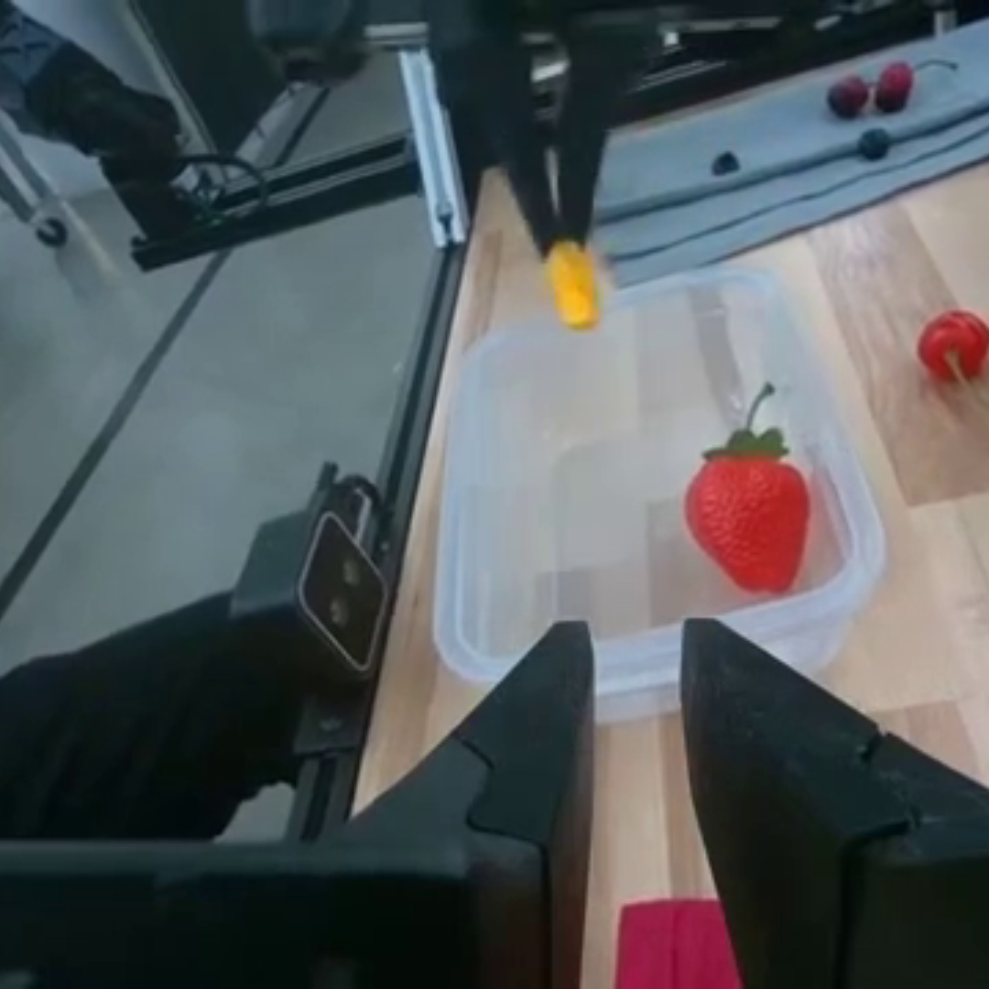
(1) what correction lines the end effector up with the red cloth at (674, 949)? horizontal and vertical
Give it in millimetres. Use a full sentence.
Solution: To line the gripper up with the red cloth at (674, 949), it should move 17 millimetres to the right and 107 millimetres down.
(2) In this image, how far are the gripper's fingertips from the green stem at (954, 361), in millimetres? Use a full sentence.
Solution: Right now, the green stem at (954, 361) is 259 millimetres from the gripper tips.
